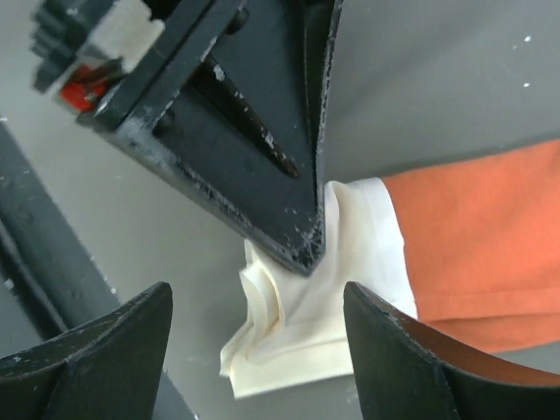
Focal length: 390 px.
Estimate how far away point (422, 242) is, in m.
0.161
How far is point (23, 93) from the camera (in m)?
0.188
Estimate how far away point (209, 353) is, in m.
0.179
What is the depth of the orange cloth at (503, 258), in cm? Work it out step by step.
Real size ≈ 8.2 cm
Endpoints: (482, 158), (522, 347)
Size in the image = √((522 − 482)² + (347 − 158)²) = 193 px
Distance from the camera = focal length × real size / size in the image = 390 × 8.2 / 193 = 16.6 cm
